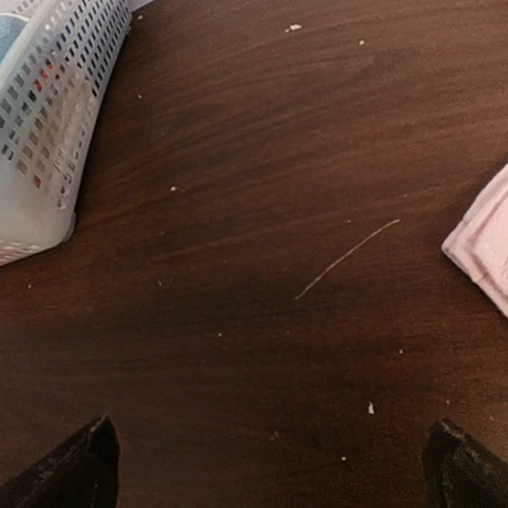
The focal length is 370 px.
Should a helper move the white basket @ (0, 204) left or right, as seen here, to put it in line with the gripper?
Right.

If the gripper has to reach the white basket @ (0, 204), which way should it move vertically in the image, up or down?
Up.

